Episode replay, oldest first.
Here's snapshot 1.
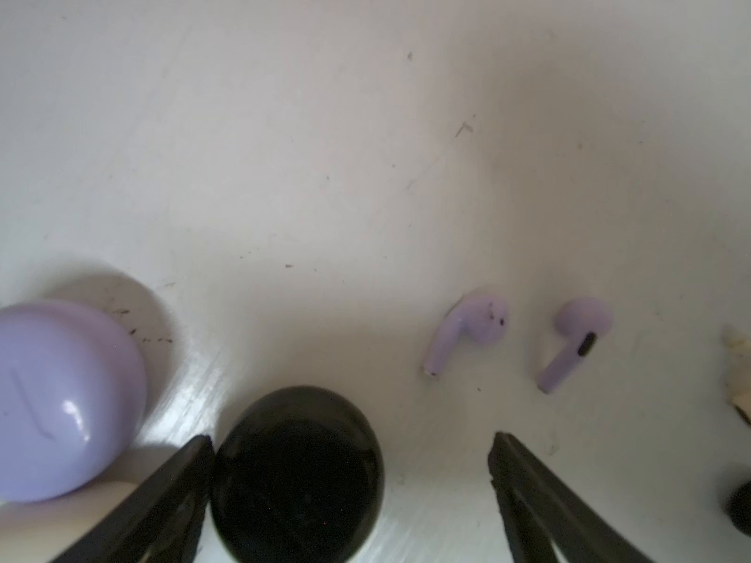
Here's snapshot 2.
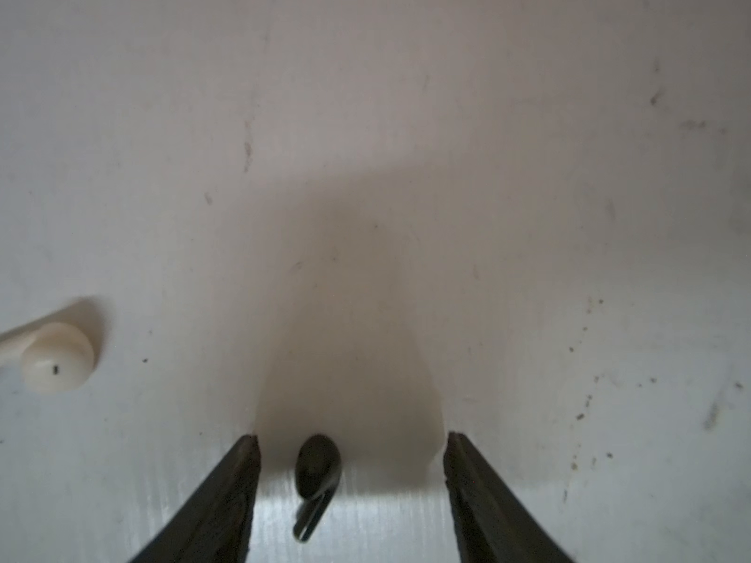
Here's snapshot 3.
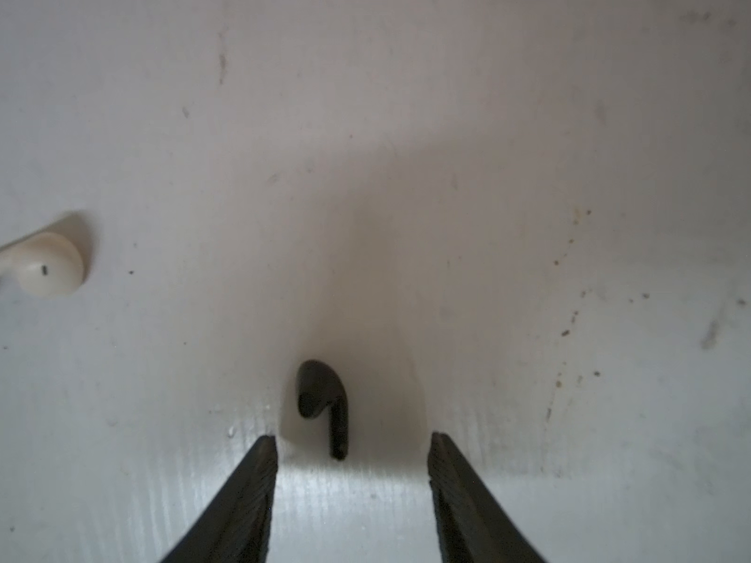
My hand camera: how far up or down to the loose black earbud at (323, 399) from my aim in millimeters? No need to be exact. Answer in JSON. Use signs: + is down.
{"down_mm": -8}
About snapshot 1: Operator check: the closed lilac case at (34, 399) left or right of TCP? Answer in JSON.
{"estimate": "left"}
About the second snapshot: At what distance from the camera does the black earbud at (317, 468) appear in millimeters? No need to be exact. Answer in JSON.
{"estimate_mm": 98}
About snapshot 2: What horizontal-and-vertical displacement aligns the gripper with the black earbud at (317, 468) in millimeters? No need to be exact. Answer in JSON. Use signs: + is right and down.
{"right_mm": -10, "down_mm": 8}
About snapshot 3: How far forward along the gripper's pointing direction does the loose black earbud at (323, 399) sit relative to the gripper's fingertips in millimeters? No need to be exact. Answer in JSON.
{"estimate_mm": 12}
